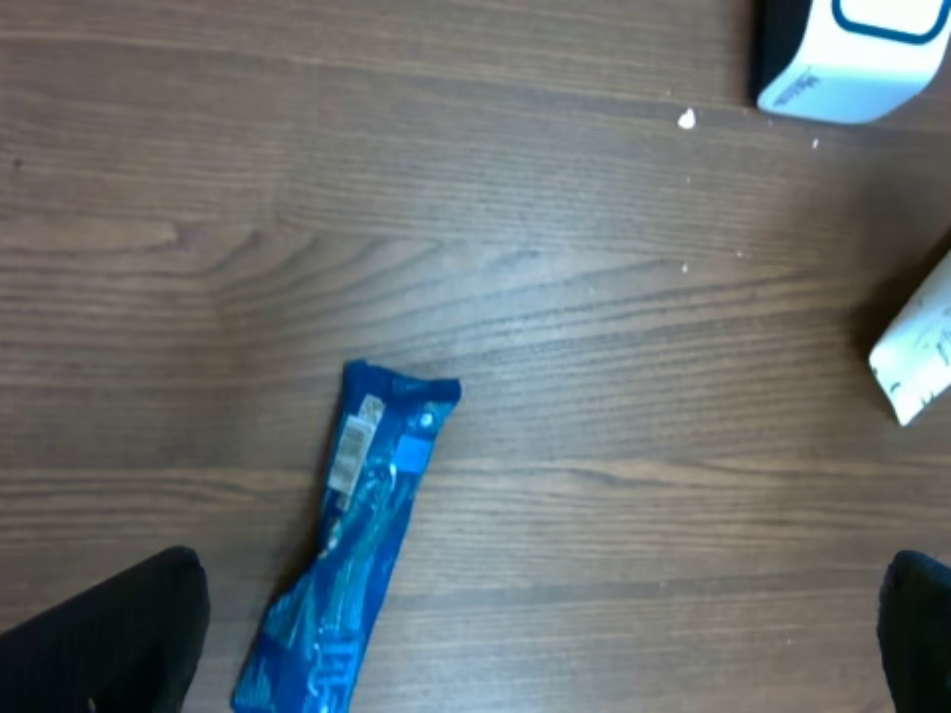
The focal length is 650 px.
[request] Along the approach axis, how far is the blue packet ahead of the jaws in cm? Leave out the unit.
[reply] 13.8
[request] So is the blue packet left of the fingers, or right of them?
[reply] left
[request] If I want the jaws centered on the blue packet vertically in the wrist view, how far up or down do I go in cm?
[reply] 20.3 down
